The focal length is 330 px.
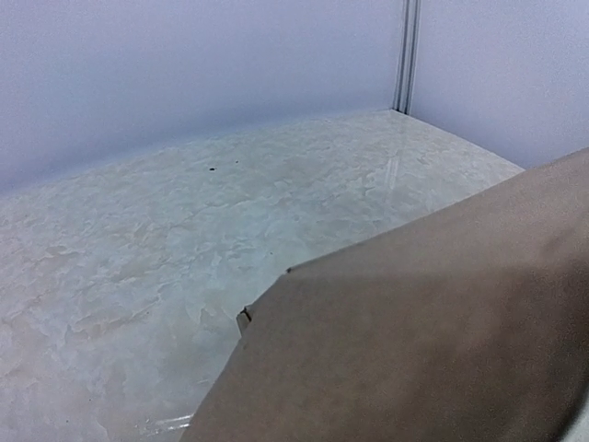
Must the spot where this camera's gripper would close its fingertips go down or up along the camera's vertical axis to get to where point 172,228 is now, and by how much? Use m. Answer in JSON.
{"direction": "up", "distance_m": 0.044}

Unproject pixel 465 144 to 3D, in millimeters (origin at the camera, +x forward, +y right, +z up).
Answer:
(531, 312, 143)

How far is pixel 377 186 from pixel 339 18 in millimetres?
393

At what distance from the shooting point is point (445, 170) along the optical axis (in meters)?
0.425

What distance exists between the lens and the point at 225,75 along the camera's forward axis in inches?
20.03

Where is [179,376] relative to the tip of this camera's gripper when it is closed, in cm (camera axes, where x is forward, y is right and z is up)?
(8.3, -7.3, -4.5)

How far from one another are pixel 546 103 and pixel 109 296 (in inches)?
26.88

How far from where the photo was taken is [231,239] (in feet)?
0.957

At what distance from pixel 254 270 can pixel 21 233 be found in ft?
0.963

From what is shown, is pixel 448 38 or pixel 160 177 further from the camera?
pixel 448 38

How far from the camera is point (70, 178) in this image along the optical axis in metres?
0.402

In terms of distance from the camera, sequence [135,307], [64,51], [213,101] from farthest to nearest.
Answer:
[213,101] > [64,51] > [135,307]

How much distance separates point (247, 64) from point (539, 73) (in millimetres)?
526

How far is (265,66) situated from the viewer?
53.5 cm

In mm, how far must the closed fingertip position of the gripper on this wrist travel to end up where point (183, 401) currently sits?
111

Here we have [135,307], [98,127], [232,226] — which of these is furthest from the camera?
[98,127]

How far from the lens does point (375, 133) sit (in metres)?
0.541

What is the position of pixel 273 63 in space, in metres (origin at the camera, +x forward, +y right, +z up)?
(0.539, -0.039, 0.284)

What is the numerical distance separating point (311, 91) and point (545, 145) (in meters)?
0.462

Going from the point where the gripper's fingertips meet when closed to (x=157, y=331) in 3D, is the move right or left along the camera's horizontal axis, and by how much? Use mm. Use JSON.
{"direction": "left", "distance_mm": 97}

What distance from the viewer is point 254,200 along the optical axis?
0.349 metres

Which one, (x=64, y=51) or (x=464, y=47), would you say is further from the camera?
(x=464, y=47)

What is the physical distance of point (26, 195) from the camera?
36.2cm

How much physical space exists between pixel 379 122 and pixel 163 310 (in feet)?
1.724

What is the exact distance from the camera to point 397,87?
712mm

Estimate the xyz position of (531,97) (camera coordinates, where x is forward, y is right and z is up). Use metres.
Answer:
(0.453, 0.429, 0.227)

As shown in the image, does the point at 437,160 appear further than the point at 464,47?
No
